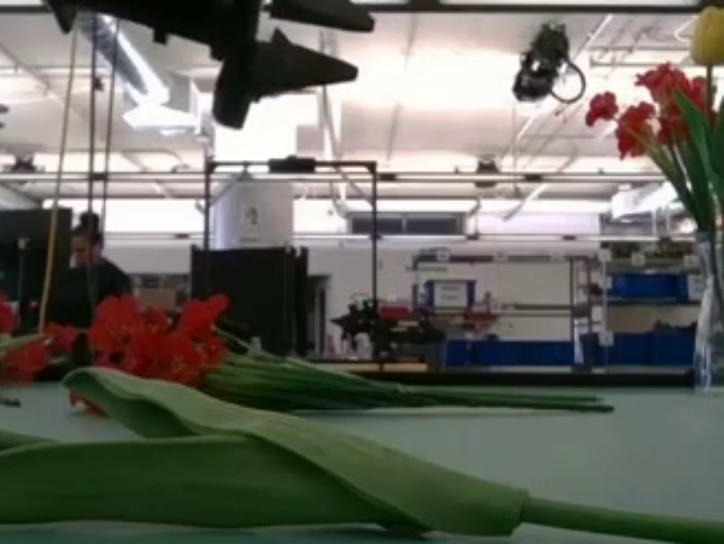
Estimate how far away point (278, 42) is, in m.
0.545
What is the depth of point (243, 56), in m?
0.538
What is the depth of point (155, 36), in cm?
50.5
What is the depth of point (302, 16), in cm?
47.6
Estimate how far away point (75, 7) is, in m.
0.502
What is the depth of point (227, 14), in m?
0.477
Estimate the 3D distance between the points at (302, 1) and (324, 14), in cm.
1.7
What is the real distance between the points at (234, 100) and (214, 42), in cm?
5.2
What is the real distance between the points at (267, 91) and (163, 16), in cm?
8.9
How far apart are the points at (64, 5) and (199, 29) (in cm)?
8.9
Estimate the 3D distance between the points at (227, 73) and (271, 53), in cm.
3.9
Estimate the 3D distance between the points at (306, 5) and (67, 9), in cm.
16.4
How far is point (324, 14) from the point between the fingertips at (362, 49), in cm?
5.1
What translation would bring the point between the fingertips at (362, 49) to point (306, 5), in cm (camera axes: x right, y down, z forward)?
-3.7, -1.3, -5.1
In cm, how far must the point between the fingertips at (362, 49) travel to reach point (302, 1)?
6.7
